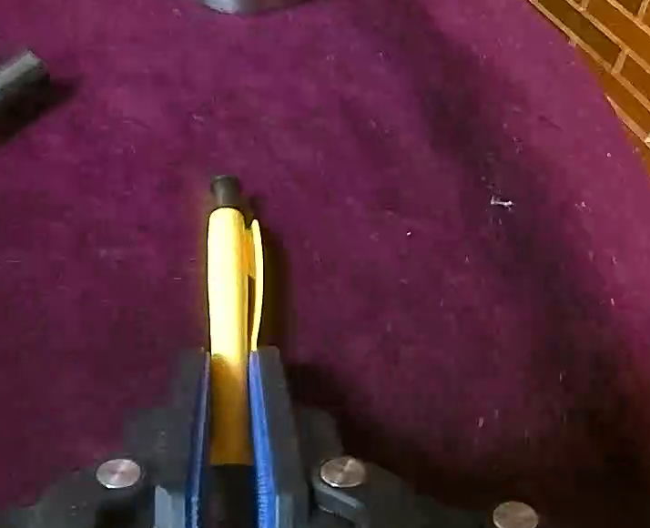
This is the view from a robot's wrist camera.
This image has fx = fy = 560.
depth of the spot at pixel (197, 404): 99 mm.
closer to viewer the spot at pixel (612, 61) vs the spot at pixel (254, 50): The spot at pixel (254, 50).
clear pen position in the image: Not in the image.
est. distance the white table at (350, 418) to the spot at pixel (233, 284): Not in this picture.
